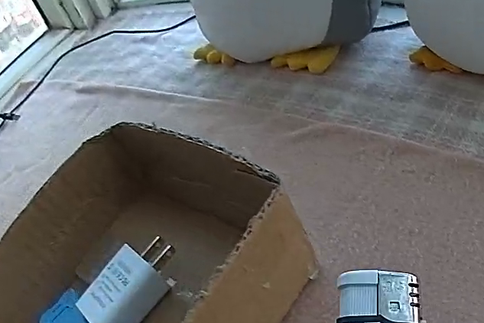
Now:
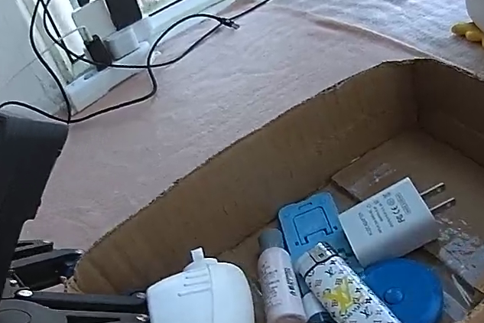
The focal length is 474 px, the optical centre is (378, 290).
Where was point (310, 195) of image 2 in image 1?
[60, 296]
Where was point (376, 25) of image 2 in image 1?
[128, 76]
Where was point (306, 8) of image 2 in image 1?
[73, 76]
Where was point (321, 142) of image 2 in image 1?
[51, 244]
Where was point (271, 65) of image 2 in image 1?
[39, 155]
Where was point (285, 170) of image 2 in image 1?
[29, 282]
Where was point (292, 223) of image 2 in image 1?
out of view
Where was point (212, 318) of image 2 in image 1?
out of view
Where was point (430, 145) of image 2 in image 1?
[156, 205]
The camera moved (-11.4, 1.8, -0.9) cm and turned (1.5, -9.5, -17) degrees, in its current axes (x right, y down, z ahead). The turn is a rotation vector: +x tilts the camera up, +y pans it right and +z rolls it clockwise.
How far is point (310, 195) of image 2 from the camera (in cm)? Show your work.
Same point in image 1: (60, 296)
Lens distortion: too large to triangulate
Depth by eye ≈ 31.1 cm
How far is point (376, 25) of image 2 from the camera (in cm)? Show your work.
Same point in image 1: (128, 76)
Lens distortion: too large to triangulate
Depth by eye ≈ 46.0 cm
